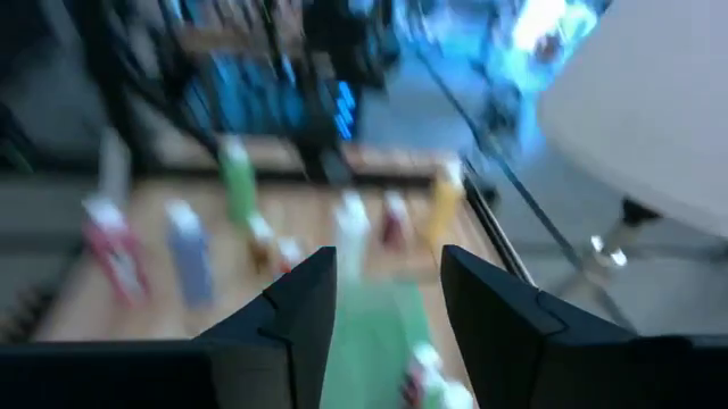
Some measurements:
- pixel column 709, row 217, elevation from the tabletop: 14.9 in
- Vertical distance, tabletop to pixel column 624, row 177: 14.9 in
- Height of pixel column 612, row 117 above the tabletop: 16.0 in
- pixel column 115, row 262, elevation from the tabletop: 3.8 in
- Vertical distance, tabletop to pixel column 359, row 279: 0.0 in
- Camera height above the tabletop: 19.6 in
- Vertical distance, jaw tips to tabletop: 16.4 in
